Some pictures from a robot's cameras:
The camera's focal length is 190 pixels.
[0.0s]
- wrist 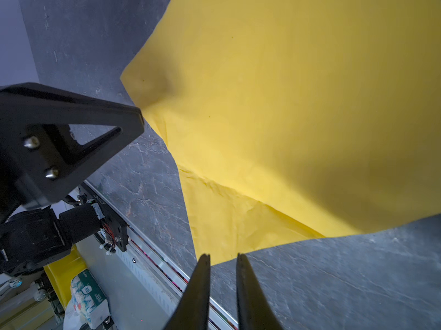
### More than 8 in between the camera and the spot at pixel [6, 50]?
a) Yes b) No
a) Yes

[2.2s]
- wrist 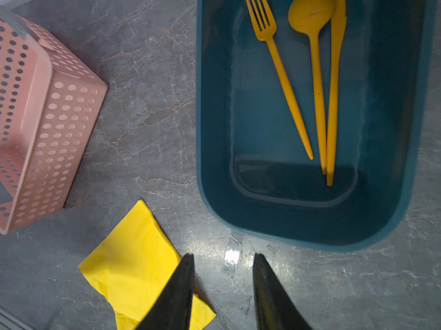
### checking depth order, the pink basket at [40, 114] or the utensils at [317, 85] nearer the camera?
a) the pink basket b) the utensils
b) the utensils

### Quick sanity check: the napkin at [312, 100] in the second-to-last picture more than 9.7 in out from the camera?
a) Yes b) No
b) No

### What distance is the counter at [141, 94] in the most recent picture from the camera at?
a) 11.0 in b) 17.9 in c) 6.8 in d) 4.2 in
a) 11.0 in

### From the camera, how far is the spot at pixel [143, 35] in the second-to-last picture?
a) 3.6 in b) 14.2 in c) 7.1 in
c) 7.1 in

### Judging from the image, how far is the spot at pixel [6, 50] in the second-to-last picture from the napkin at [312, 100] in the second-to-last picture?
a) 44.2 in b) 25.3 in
b) 25.3 in

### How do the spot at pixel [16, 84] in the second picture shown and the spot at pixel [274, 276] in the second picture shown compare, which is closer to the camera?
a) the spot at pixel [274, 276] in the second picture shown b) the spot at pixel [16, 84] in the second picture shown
a) the spot at pixel [274, 276] in the second picture shown

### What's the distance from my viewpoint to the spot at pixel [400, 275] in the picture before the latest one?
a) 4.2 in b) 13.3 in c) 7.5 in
a) 4.2 in

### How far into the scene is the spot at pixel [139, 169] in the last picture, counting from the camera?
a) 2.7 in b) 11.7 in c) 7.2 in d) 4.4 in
b) 11.7 in

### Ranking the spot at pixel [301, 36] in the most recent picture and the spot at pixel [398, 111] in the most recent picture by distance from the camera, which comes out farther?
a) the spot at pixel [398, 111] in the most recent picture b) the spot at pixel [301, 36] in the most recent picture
b) the spot at pixel [301, 36] in the most recent picture

